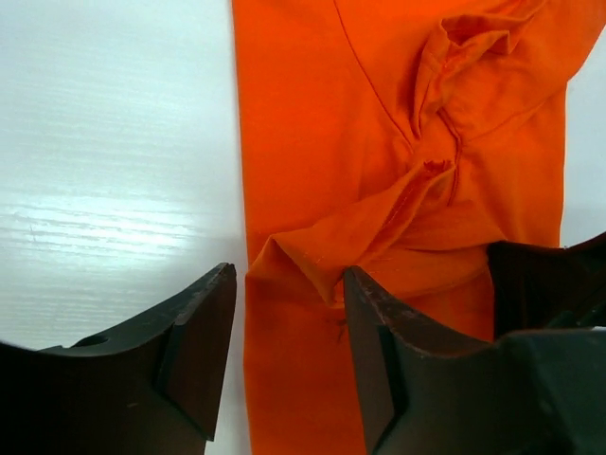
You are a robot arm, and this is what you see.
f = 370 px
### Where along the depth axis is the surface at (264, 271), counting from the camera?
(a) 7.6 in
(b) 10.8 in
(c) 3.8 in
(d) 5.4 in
a

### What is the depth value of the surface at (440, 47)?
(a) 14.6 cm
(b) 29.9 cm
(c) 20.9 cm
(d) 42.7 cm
c

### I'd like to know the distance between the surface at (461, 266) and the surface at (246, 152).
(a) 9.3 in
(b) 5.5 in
b

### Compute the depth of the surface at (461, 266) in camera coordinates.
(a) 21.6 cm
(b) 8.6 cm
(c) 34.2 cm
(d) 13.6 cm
a

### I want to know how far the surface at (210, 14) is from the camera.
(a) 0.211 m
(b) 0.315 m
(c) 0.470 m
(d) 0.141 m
a

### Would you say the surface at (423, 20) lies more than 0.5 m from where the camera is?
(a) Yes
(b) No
b

